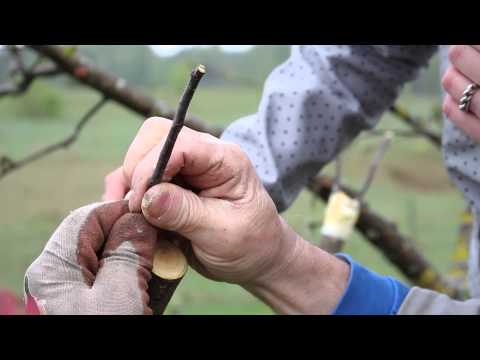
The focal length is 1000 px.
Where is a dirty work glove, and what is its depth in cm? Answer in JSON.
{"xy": [94, 263], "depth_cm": 64.5}
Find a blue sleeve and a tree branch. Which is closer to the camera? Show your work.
Blue sleeve: at (370, 292), depth ≈ 72.9 cm
Tree branch: at (390, 242), depth ≈ 114.4 cm
Compare the depths: 72.9 < 114.4
Answer: blue sleeve
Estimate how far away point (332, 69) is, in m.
0.848
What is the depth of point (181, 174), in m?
0.677
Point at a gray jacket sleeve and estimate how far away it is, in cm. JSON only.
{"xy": [320, 109], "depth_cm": 84.0}
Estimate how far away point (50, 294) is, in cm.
61.8
